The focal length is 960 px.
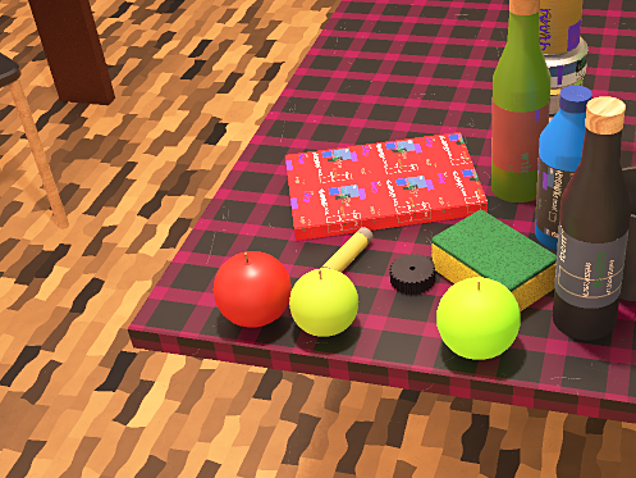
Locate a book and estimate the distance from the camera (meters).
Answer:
(383, 186), 1.067 meters

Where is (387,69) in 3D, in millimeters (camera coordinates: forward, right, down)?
(1308, 94, -230)

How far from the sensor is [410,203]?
1.038 metres

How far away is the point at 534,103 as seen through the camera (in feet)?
3.181

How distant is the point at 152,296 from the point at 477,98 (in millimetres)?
505

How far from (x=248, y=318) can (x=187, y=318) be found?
0.277 ft

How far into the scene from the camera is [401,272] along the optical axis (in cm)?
95.1

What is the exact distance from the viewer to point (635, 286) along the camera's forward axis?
89.1 centimetres

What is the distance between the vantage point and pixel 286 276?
914mm

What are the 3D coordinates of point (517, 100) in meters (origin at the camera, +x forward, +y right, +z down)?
(0.968, 0.203, -0.141)

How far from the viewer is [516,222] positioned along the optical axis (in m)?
1.019

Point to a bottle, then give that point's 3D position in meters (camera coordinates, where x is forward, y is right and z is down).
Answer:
(520,101), at (0.968, 0.206, -0.140)

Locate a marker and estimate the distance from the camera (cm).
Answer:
[349, 250], 98.5 cm

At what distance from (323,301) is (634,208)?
12.43 inches

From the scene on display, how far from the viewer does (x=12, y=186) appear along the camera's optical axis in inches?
107.91

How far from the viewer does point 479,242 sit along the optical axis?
0.935m
